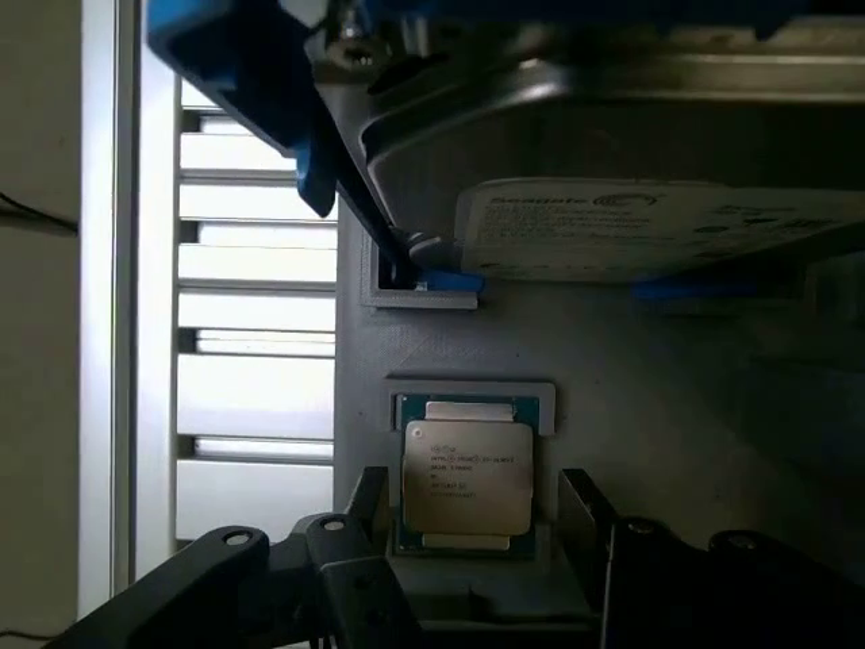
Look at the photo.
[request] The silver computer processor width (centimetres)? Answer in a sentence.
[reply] I'd say 4.1 cm.
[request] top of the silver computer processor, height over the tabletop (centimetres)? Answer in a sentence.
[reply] Its top is 1.8 cm up.
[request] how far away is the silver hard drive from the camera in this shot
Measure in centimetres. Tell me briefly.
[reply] Maybe 5.1 cm.
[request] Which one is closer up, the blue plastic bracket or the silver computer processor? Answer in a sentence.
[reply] Pretty sure it's the blue plastic bracket.
